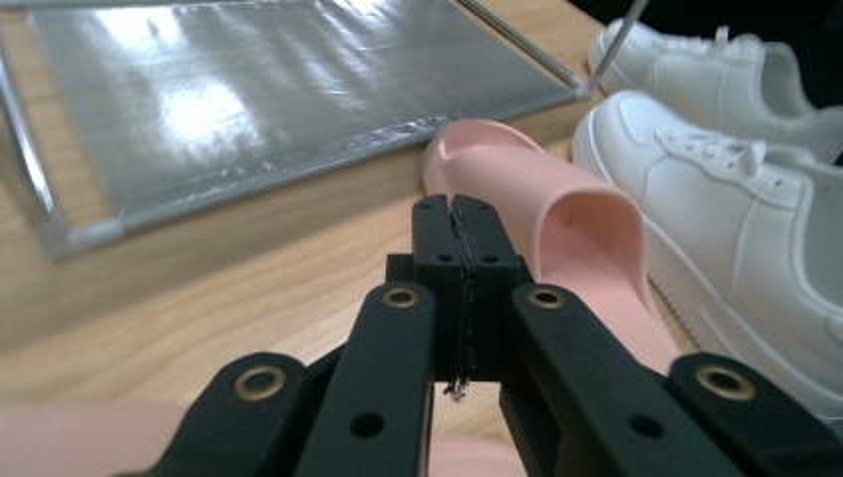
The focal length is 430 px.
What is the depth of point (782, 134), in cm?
34.6
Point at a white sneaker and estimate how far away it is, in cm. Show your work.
Location: (738, 199)
Edge pixels: (682, 319), (786, 145)
Size in the image = sqrt((786 - 682)^2 + (319 - 145)^2) = 203 px
True size ≈ 13.0 cm
Distance from the camera = focal length * true size / size in the image = 430 * 13.0 / 203 = 27.5 cm
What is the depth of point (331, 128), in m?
0.331
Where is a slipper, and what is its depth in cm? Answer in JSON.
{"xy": [569, 215], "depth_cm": 30.0}
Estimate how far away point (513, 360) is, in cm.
8.0
